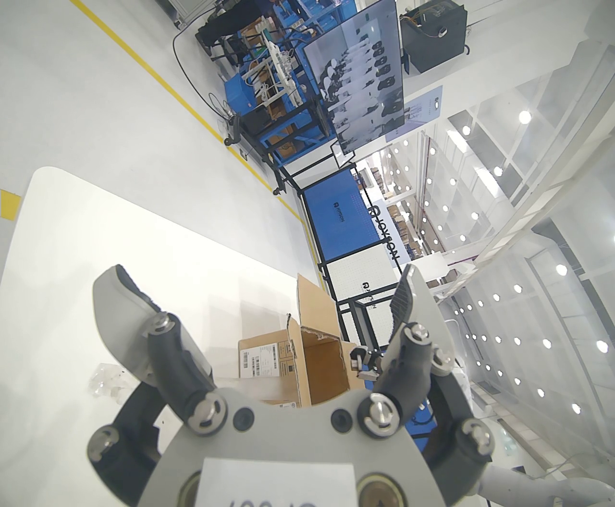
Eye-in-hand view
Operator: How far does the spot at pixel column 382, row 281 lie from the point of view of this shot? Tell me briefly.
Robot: Close to 3.31 m.
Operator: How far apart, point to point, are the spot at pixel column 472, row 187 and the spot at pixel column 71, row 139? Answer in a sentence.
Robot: I'd say 6.07 m.
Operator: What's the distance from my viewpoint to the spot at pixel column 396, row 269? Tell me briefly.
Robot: 3.34 m from the camera.
